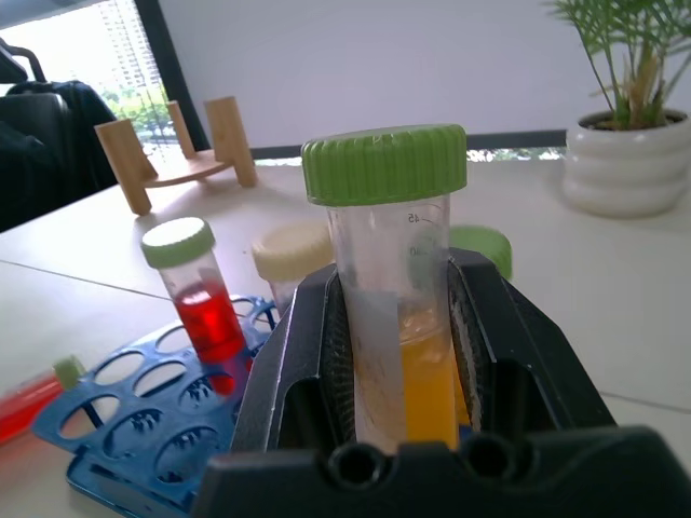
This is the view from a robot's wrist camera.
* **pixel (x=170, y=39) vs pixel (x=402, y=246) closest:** Pixel (x=402, y=246)
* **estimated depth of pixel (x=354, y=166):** 0.075 m
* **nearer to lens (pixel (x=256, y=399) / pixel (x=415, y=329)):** Pixel (x=256, y=399)
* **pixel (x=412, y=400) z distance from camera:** 0.095 m
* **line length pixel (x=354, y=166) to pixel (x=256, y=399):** 0.042 m
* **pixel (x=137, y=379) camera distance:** 0.232 m
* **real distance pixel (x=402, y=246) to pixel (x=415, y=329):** 0.019 m
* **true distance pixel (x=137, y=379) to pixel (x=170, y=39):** 0.863 m
